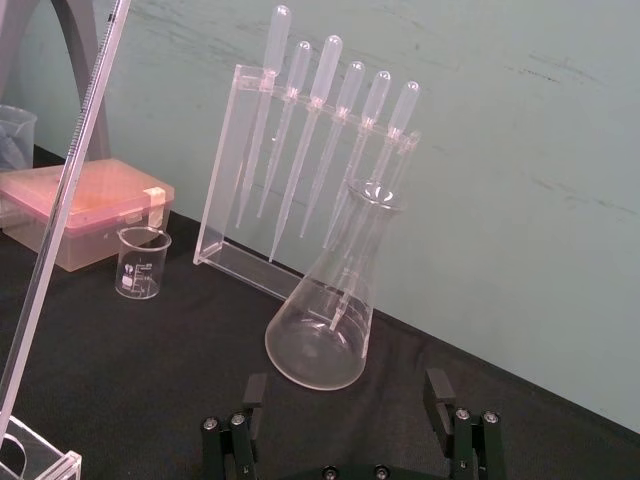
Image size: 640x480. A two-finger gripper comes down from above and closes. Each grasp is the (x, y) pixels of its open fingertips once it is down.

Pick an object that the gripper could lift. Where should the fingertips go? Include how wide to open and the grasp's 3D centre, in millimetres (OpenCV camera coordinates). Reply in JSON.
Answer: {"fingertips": [[100, 264], [179, 271]], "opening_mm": 60, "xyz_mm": [-151, 18, 324]}

